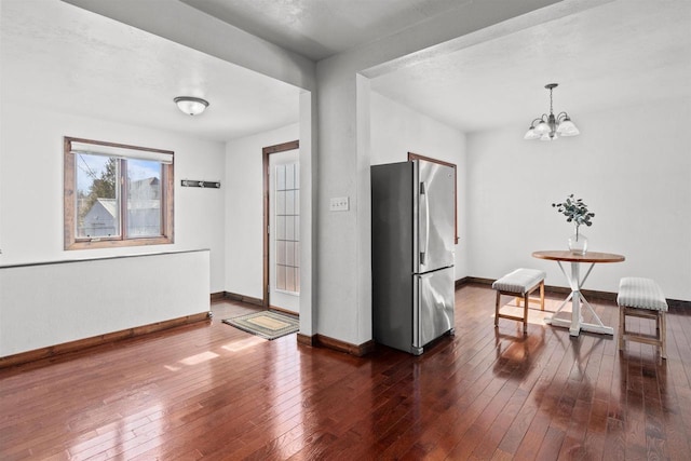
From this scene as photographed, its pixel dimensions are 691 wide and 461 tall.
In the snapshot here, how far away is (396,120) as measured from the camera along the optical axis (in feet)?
15.3

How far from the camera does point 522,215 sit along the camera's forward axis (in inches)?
238

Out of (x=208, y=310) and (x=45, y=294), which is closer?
(x=45, y=294)

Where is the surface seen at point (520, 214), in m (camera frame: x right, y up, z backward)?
(2.89, 0.27, -6.05)

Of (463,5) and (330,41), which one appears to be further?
(330,41)

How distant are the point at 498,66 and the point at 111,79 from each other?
11.8 feet

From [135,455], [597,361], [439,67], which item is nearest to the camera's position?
[135,455]

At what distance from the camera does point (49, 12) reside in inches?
87.0

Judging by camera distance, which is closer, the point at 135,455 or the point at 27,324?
the point at 135,455

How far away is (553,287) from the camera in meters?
5.74

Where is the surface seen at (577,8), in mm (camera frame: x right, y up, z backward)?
(1430, 1373, -2266)

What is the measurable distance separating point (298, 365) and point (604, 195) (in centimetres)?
497

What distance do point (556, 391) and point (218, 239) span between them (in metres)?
4.83

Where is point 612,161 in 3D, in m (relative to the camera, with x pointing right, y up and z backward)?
(3.80, 0.98, -5.21)

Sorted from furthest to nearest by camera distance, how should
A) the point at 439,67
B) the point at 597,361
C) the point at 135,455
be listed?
the point at 439,67 > the point at 597,361 > the point at 135,455

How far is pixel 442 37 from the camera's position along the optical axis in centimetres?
268

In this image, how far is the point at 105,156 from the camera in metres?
4.58

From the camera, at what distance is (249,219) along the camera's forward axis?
215 inches

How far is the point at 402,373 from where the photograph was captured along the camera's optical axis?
290 centimetres

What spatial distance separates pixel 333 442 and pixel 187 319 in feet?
9.61

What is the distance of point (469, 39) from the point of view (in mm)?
2643

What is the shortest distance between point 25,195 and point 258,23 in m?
3.27

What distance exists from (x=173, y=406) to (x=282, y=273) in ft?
8.79
